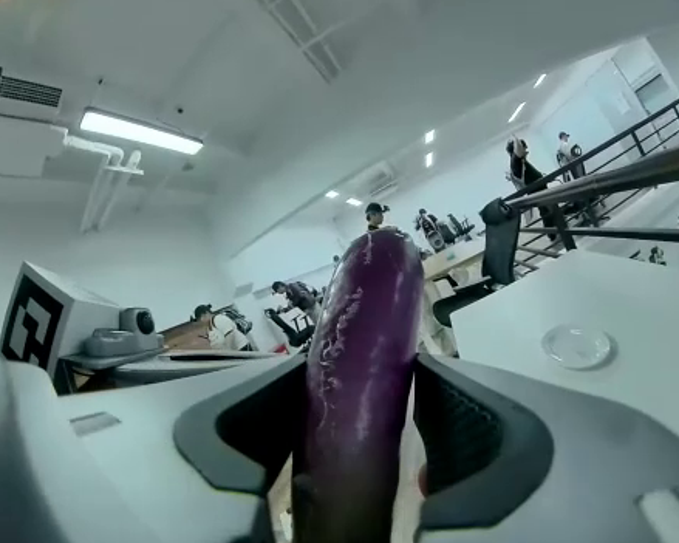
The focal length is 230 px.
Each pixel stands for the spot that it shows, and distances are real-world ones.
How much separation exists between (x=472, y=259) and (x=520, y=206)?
0.68 m

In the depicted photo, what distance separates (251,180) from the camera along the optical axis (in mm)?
3153

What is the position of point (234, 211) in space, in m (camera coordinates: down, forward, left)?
(-0.898, 3.396, 1.635)

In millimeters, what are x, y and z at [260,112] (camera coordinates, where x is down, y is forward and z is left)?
(-2003, 2534, 1061)

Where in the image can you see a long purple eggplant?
(359, 370)

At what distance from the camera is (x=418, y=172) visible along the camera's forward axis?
567.3cm

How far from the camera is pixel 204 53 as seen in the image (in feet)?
4.81

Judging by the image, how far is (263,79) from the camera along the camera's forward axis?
81.80 inches

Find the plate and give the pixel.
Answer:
[577, 344]

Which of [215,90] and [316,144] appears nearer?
[215,90]

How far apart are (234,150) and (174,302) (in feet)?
7.19

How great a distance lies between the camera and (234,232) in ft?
11.46

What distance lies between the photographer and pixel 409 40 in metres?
1.95

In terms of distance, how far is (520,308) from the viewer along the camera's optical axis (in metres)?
0.61

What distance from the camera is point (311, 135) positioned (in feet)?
8.86

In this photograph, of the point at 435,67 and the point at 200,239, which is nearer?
the point at 435,67

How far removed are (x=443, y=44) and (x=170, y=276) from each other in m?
4.56

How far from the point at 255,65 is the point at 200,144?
101.9 cm
